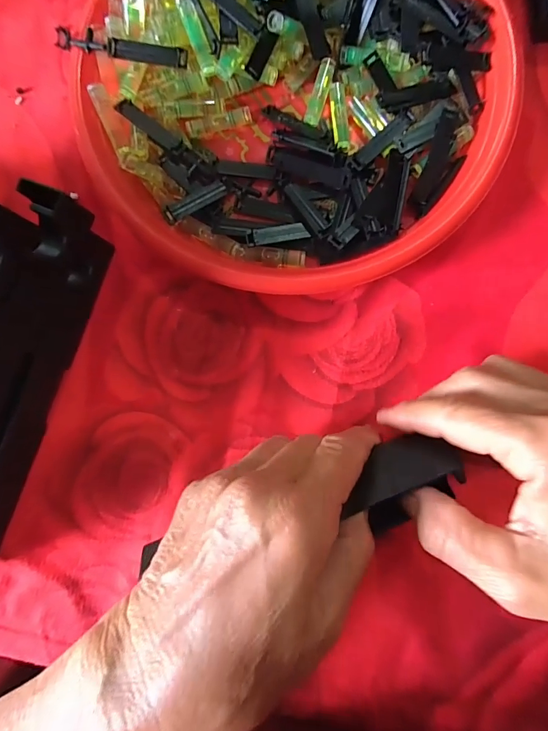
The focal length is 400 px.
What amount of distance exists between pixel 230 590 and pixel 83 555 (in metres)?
0.14

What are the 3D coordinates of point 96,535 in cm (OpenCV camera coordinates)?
(-10.0, 9.5, 25.4)

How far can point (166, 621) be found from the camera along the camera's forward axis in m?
0.16

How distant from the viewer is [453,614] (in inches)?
9.20

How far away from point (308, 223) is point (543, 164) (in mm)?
153

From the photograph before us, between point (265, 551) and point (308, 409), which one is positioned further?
point (308, 409)

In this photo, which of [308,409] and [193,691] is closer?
[193,691]

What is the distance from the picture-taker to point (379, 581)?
0.24 metres

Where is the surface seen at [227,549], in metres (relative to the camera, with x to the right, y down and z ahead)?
(-0.017, 0.068, 0.164)

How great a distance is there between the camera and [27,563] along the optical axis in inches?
10.10

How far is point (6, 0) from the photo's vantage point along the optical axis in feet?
0.85

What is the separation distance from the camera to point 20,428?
236 millimetres

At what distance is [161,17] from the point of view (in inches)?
8.73

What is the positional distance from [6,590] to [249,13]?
0.36m

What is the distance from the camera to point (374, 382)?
9.40 inches

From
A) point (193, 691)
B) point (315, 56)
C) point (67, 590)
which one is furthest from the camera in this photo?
point (67, 590)

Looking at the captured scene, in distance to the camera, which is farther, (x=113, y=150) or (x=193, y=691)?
(x=113, y=150)

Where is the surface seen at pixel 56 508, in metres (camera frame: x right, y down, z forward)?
(-0.123, 0.079, 0.254)

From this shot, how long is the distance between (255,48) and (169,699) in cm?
30.0

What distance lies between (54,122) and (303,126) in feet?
0.54

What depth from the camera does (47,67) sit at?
0.26 meters

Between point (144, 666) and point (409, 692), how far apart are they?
16.0 centimetres

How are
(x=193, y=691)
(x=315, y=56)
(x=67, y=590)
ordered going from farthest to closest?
(x=67, y=590)
(x=315, y=56)
(x=193, y=691)
